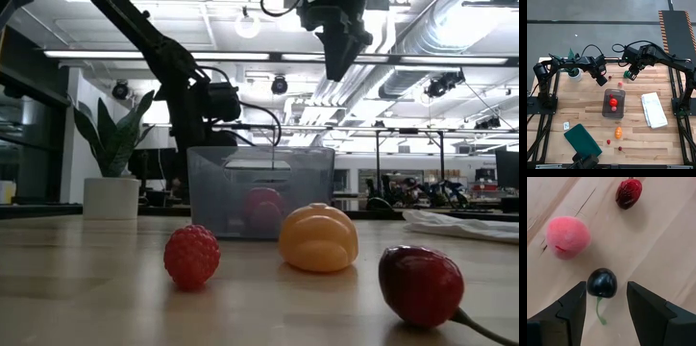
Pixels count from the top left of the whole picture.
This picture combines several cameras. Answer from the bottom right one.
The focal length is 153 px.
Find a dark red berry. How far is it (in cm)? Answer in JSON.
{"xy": [629, 193], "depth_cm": 11.6}
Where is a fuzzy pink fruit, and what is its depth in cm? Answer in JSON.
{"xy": [567, 236], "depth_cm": 10.2}
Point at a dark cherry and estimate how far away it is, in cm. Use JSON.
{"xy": [602, 282], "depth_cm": 12.0}
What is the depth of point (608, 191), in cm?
13.1
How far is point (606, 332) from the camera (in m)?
0.145
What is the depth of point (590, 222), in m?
0.132
